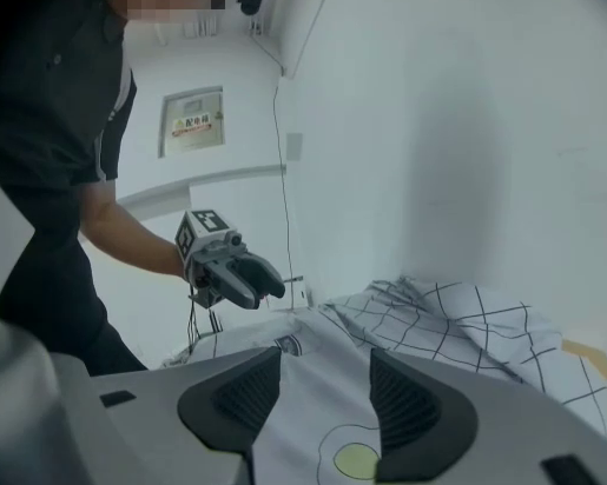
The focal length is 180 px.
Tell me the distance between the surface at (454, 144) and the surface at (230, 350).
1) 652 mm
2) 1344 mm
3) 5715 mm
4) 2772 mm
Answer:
1
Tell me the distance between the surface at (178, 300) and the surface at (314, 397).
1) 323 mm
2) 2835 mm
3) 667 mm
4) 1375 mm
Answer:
4
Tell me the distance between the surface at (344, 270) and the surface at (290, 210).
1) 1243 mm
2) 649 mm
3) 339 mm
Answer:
2
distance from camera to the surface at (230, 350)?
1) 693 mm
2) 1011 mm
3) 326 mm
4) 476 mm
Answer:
3
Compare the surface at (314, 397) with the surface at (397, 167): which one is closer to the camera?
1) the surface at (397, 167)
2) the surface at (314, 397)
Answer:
2
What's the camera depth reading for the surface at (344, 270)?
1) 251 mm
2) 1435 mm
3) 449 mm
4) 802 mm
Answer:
4
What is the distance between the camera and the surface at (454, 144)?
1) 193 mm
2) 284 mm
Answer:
2
